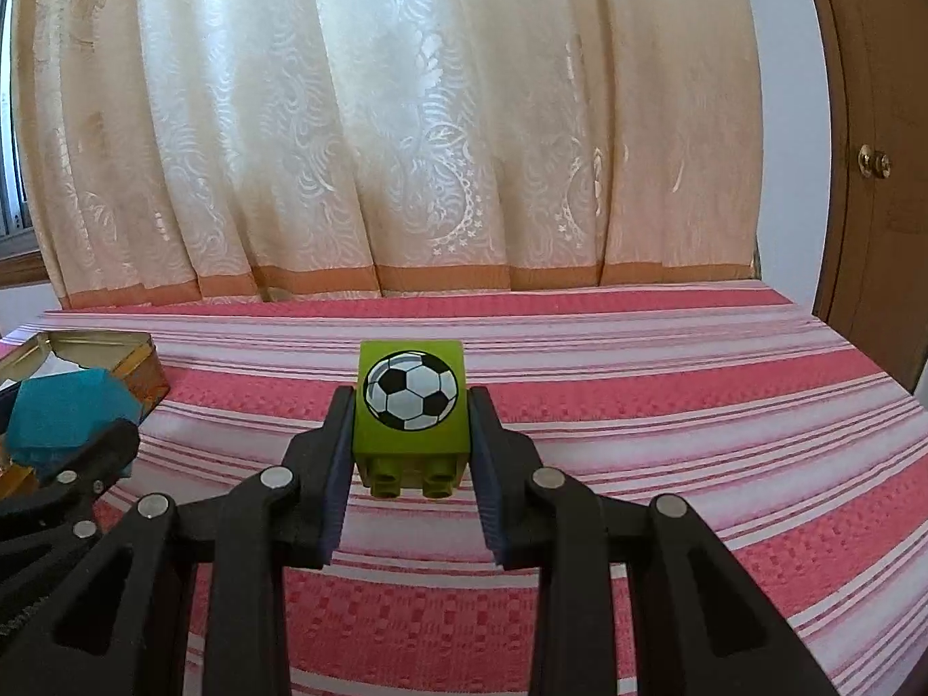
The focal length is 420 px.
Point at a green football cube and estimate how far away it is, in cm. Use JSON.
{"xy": [412, 437], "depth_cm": 10.5}
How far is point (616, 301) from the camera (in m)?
0.414
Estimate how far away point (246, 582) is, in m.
0.049
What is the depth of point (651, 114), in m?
0.364
